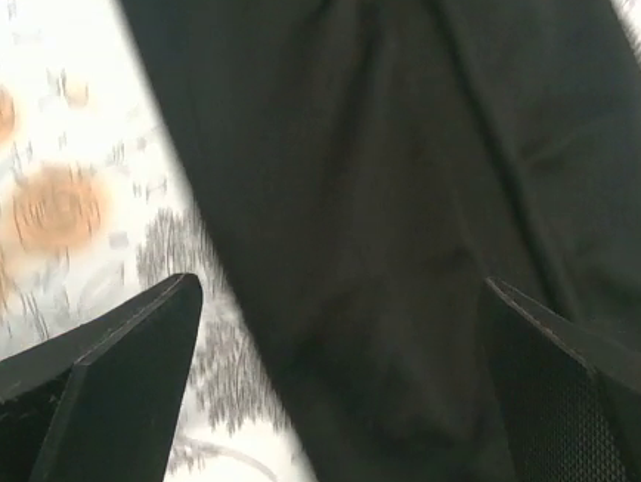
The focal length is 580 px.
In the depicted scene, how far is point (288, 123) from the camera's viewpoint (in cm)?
21.4

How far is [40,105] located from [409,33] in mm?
143

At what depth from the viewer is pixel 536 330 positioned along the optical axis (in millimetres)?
105

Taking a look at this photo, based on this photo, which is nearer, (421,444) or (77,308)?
(77,308)

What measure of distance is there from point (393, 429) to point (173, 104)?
147mm

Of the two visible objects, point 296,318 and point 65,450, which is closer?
point 65,450

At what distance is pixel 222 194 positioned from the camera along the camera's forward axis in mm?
209

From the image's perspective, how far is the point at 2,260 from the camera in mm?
192

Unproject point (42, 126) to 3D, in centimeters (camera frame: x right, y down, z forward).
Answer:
(-9.5, -3.9, 19.9)

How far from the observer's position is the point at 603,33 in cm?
27.5

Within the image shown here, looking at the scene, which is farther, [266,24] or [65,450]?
[266,24]

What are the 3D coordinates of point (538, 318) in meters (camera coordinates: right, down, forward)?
(0.042, 0.015, 0.110)

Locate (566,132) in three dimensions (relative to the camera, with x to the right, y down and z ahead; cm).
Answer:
(11.3, -5.0, 25.9)

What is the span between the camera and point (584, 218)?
0.258 metres

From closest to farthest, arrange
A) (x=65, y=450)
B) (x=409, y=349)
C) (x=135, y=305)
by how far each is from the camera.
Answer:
1. (x=65, y=450)
2. (x=135, y=305)
3. (x=409, y=349)

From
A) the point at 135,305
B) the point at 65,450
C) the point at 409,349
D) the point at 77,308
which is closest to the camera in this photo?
the point at 65,450

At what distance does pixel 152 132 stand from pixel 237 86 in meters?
0.035

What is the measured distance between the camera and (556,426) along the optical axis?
0.314 ft

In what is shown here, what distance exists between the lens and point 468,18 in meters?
0.244

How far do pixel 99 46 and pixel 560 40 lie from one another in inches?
7.90

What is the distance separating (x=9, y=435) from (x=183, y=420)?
0.466 ft

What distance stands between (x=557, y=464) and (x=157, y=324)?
0.260 feet

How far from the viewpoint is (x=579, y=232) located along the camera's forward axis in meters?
0.257
